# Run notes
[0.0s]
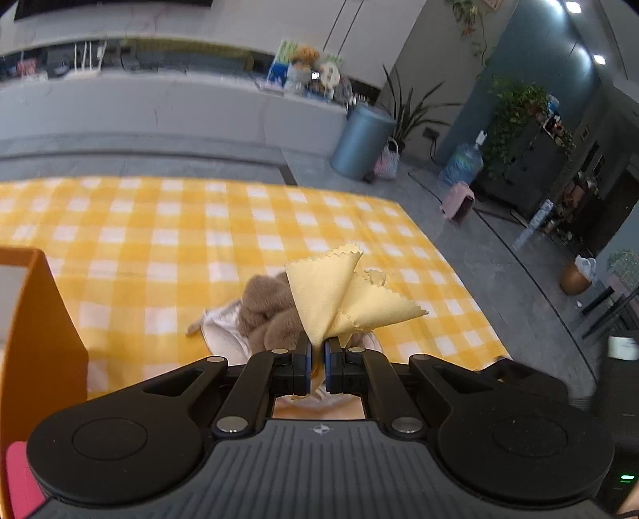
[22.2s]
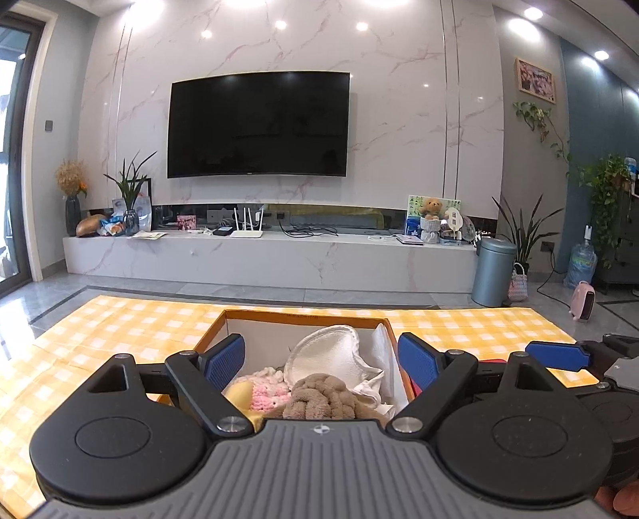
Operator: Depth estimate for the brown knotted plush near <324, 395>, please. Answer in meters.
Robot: 0.24 m.
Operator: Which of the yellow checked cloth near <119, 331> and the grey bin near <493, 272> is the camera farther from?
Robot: The grey bin.
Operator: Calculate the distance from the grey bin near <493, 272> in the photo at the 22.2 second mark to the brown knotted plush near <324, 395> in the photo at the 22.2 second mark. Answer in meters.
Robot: 1.65 m.
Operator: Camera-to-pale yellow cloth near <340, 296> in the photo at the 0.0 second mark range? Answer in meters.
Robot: 0.14 m.
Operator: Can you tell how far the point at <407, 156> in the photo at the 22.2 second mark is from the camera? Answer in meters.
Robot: 1.78 m.
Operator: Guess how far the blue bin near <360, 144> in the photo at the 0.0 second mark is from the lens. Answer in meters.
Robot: 1.43 m.
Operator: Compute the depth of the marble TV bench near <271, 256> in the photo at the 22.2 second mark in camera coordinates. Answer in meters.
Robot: 1.73 m.
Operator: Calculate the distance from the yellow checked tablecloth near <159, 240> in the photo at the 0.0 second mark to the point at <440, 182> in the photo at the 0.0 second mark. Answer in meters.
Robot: 2.33 m.
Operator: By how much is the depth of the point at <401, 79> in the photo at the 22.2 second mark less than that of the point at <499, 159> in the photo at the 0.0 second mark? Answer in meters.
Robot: 0.48 m.
